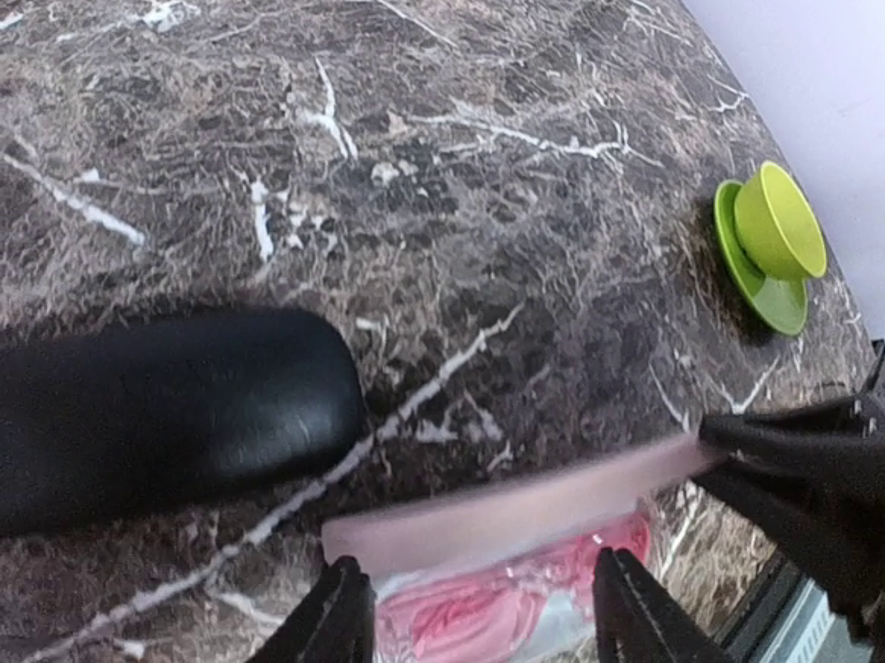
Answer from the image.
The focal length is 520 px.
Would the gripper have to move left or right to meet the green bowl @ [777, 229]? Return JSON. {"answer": "right"}
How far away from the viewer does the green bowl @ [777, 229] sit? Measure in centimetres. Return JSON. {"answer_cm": 36.4}
